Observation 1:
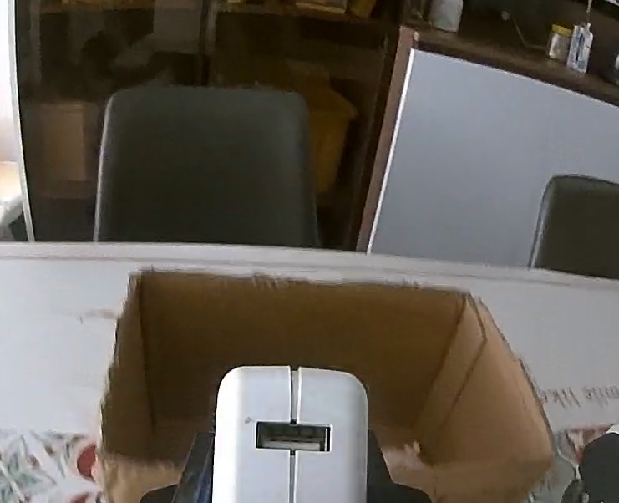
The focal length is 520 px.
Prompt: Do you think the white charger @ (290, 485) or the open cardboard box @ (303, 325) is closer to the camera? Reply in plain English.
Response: Comparing the white charger @ (290, 485) and the open cardboard box @ (303, 325), the smaller distance from the camera belongs to the white charger.

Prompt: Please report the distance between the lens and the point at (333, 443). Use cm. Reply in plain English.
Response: The point at (333, 443) appears at a camera distance of 9 cm.

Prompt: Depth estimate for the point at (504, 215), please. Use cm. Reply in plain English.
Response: Seen from the camera, the point at (504, 215) lies at a depth of 118 cm.

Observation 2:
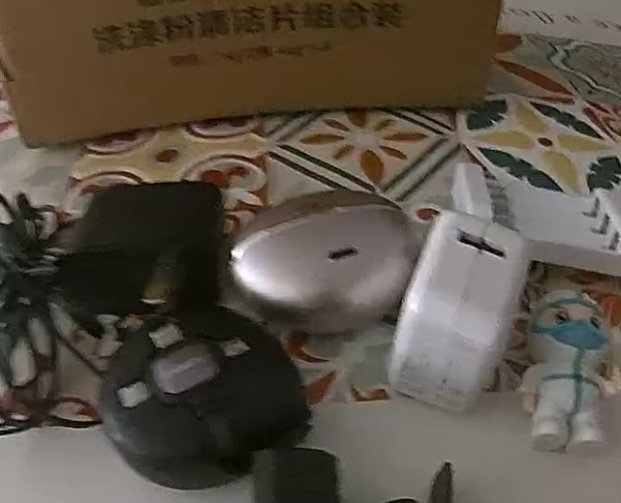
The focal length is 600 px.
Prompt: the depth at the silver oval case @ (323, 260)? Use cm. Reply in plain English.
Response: The camera is separated from the silver oval case @ (323, 260) by 18 cm.

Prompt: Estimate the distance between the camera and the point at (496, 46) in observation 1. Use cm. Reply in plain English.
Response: The point at (496, 46) in observation 1 sits 112 cm from the camera.

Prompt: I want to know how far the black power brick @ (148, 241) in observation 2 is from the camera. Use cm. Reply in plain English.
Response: In camera coordinates, the black power brick @ (148, 241) in observation 2 has a depth of 19 cm.

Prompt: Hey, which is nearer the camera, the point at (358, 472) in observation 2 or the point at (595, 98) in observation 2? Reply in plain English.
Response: Of the point at (358, 472) in observation 2 and the point at (595, 98) in observation 2, the lower depth value goes to the point at (358, 472) in observation 2.

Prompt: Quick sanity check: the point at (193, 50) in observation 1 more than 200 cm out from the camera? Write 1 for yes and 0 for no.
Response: 0

